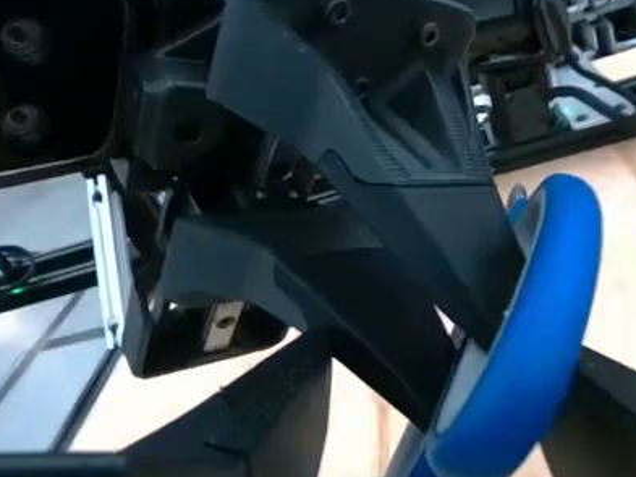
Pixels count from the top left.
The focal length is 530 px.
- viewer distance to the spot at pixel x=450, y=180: 9.6 cm
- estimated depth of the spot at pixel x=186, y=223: 12.4 cm
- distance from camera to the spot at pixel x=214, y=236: 12.3 cm
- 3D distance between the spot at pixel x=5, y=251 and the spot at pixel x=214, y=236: 60.0 cm
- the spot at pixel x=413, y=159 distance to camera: 9.8 cm
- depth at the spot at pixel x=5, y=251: 62.6 cm
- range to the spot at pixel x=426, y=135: 10.7 cm
